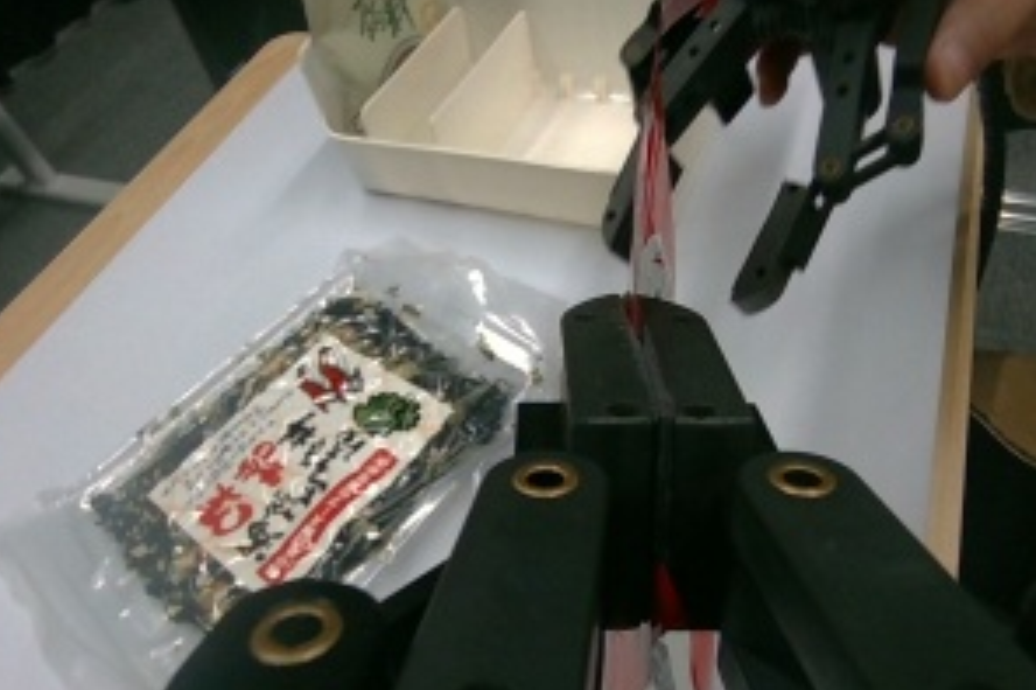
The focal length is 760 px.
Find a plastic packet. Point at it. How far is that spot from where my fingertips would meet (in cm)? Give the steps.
Where the fingertips would meet: at (610, 363), depth ≈ 10.8 cm
Plastic packet: at (281, 481), depth ≈ 35.5 cm
Forward = object depth - fingertip depth = 35.5 - 10.8 = 24.7 cm
Right of the fingertips ≈ -14.3 cm
Down from the fingertips ≈ 4.4 cm
Total distance = √(forward² + right² + down²) = √(24.7² + (-14.3)² + 4.4²) = 28.9 cm
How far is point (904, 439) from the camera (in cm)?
34.7
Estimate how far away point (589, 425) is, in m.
0.09
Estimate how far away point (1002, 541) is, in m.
0.39
